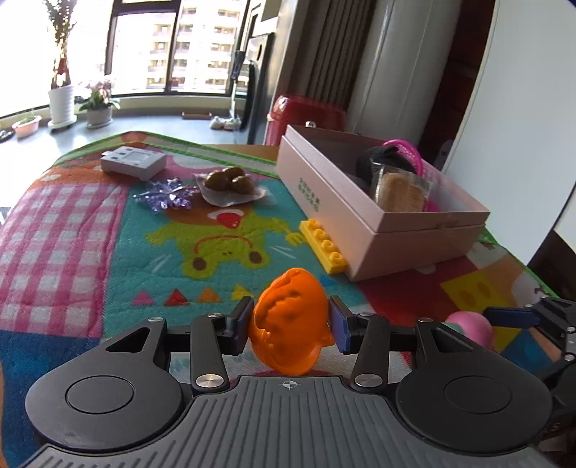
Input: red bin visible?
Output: yep
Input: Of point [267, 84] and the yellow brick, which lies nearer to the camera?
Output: yellow brick
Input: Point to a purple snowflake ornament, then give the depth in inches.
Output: [166, 194], 9.9 inches
